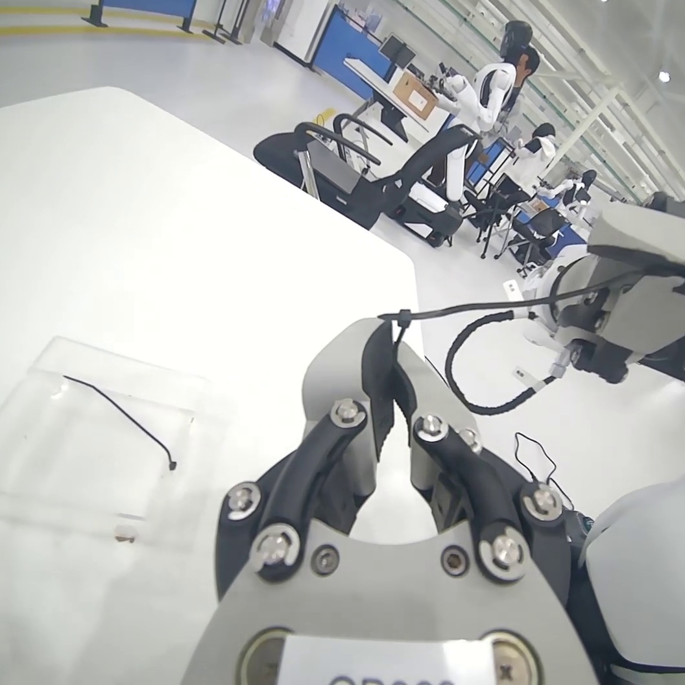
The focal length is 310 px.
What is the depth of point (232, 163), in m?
0.532
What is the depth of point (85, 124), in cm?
37.5
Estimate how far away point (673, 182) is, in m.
4.413
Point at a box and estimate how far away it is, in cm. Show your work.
Position in the image: (410, 91)
Endpoints: (399, 80), (431, 111)
Size in pixels = sqrt((431 - 399)**2 + (111 - 80)**2) = 45 px
Real size ~ 30.4 cm
Depth = focal length * real size / size in pixels = 310 * 30.4 / 45 = 209.4 cm
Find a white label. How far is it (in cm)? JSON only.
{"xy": [309, 660], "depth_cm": 4.4}
